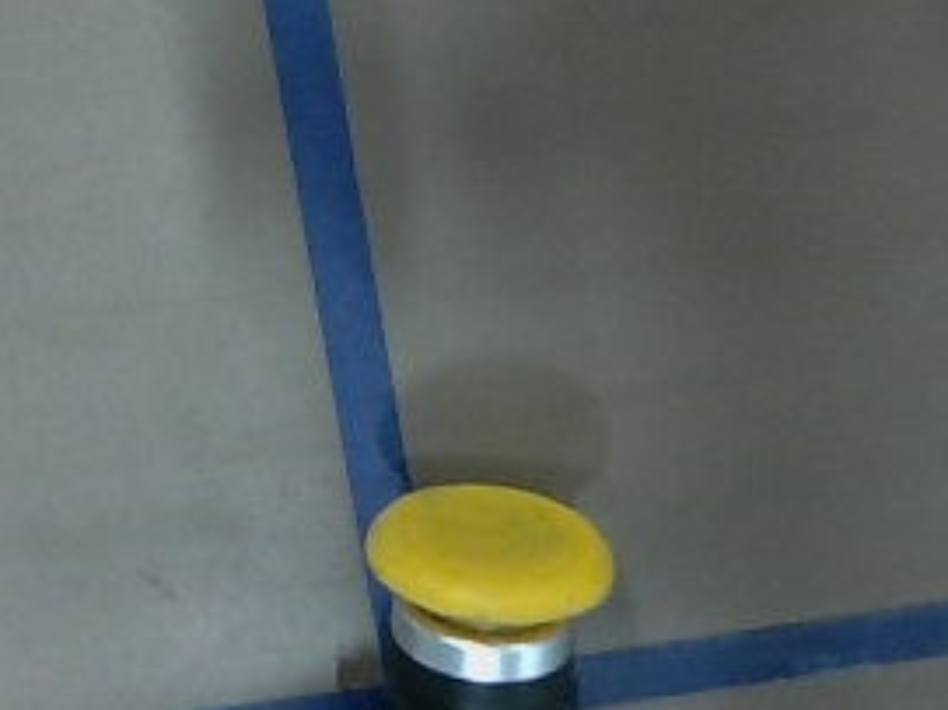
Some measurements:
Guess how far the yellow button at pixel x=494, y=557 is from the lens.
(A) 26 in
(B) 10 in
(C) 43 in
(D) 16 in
B
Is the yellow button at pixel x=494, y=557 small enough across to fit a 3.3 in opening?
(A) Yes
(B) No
A
